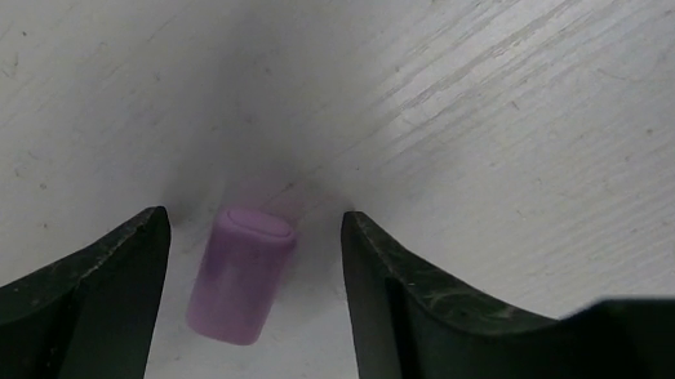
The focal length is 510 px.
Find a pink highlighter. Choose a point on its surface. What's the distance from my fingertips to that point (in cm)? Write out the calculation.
Where the fingertips would meet: at (253, 221), depth: about 14.9 cm
Pink highlighter: at (251, 244), depth: about 13.7 cm
Ahead = object depth - fingertip depth = 13.7 - 14.9 = -1.2 cm
Right of the fingertips: about 0.0 cm
Down from the fingertips: about 0.5 cm
Straight-line distance = sqrt(ahead^2 + right^2 + down^2) = sqrt((-1.2)^2 + 0.0^2 + 0.5^2) = 1.3 cm
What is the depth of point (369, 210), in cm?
14.9
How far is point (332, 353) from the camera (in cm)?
17.0
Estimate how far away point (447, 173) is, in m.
0.143
